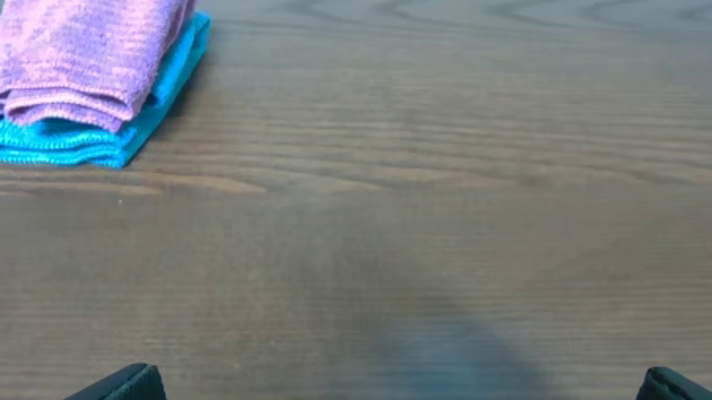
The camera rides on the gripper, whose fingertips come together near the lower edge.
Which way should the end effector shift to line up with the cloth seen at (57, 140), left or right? left
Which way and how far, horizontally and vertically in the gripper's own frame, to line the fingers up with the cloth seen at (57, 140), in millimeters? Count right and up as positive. (-206, -25)
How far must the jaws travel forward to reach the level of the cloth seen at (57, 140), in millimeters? 226
